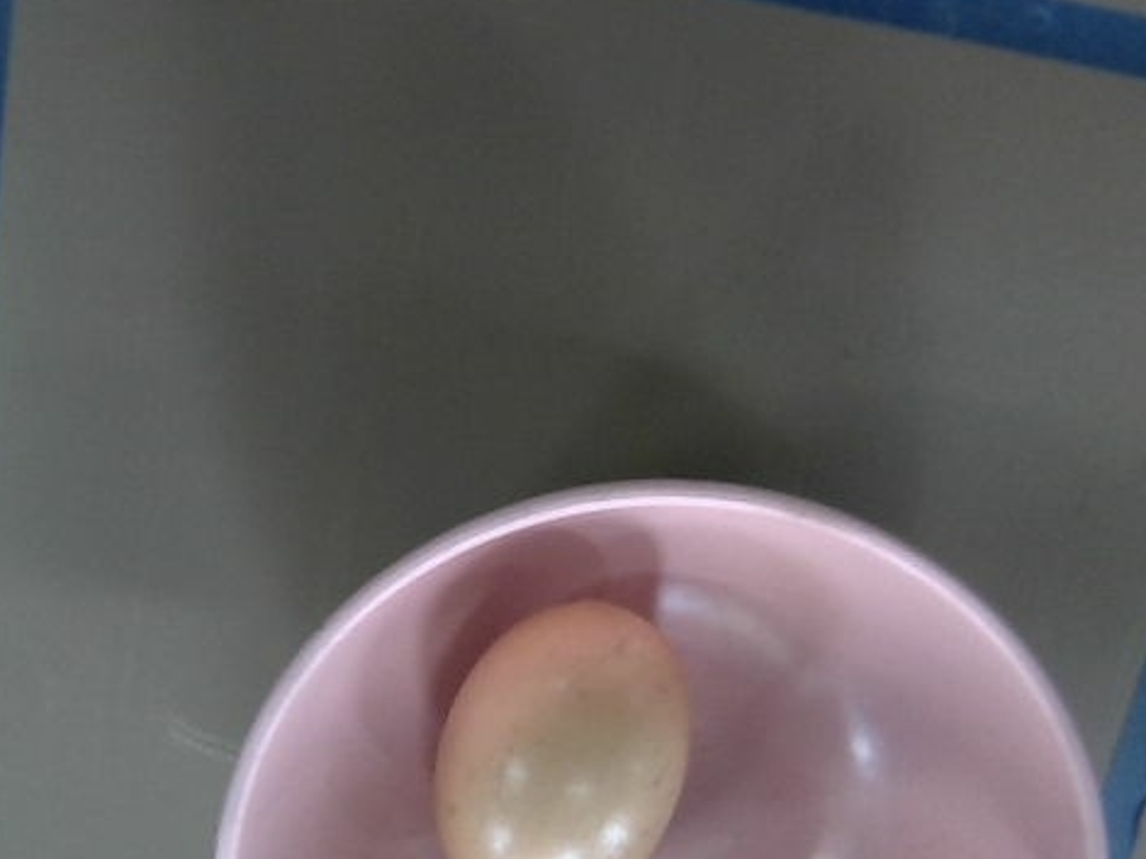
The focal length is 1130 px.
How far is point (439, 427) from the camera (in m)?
0.21
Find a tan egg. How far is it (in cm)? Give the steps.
Position in the image: (563, 762)
Edges: (444, 728), (680, 796)
Size in the image = sqrt((680 - 444)^2 + (796 - 728)^2) = 246 px
True size ≈ 4.3 cm
Depth = focal length * true size / size in the image = 1130 * 4.3 / 246 = 19.8 cm
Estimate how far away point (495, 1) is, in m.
0.19
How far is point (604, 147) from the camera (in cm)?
19.8
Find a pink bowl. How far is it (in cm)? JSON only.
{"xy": [933, 726], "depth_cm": 18.9}
